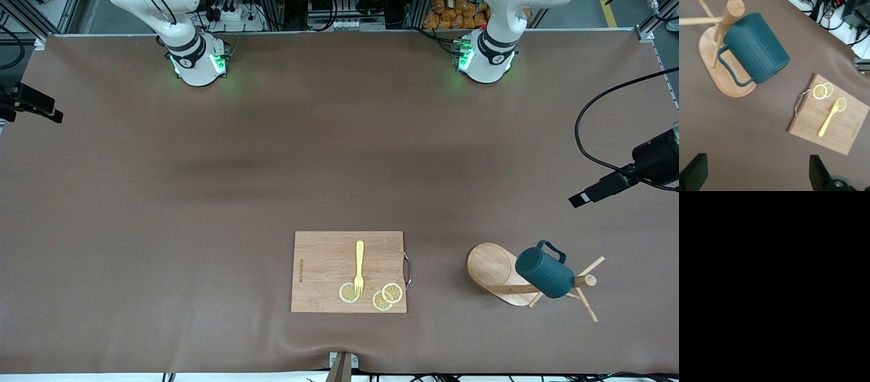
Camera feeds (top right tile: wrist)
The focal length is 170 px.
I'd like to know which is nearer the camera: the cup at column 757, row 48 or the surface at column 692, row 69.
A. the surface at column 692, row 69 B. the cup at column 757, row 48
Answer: B. the cup at column 757, row 48
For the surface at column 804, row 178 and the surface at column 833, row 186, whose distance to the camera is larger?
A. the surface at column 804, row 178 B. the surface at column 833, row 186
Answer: A. the surface at column 804, row 178
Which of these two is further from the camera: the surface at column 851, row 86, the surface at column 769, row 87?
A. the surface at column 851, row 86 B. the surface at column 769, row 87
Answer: A. the surface at column 851, row 86
